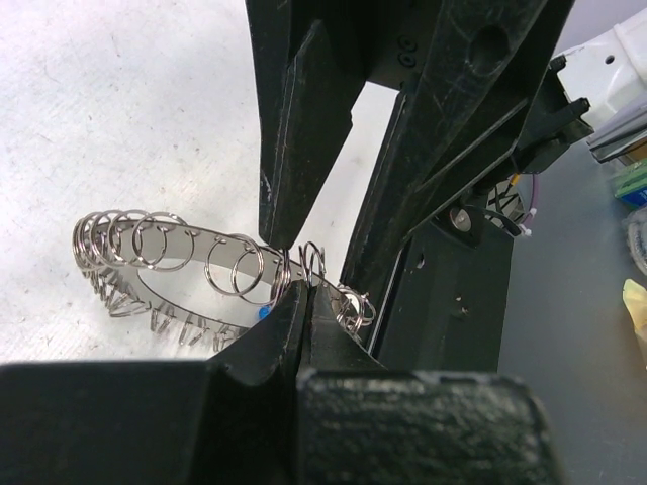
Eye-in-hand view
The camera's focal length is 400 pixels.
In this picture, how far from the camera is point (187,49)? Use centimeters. 37.1
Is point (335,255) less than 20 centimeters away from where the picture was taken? No
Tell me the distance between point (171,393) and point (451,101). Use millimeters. 90
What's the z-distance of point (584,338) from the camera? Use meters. 0.479
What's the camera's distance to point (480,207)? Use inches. 18.2
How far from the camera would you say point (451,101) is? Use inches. 3.8
